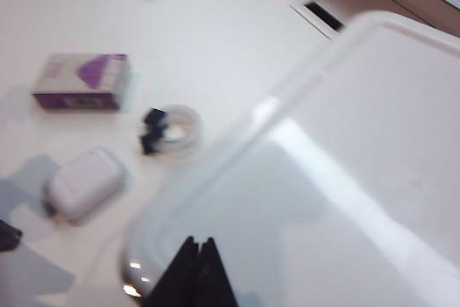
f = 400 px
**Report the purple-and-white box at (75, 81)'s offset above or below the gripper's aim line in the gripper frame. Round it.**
The gripper should go 4 inches down.

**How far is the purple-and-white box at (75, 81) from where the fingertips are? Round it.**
The gap is 12 inches.

